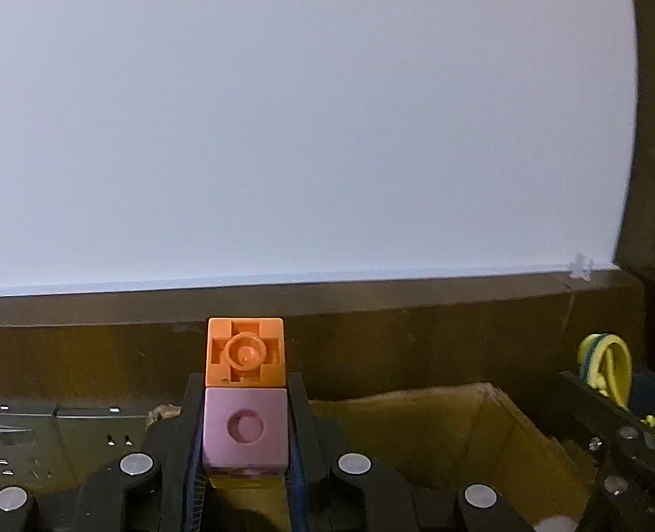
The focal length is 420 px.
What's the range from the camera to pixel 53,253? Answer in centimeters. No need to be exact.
23 cm
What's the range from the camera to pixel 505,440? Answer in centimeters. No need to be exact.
25 cm
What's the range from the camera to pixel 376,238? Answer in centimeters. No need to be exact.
29 cm
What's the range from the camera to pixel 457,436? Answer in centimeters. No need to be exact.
28 cm
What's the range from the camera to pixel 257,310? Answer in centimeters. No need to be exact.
25 cm
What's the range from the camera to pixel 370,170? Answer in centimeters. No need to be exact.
28 cm
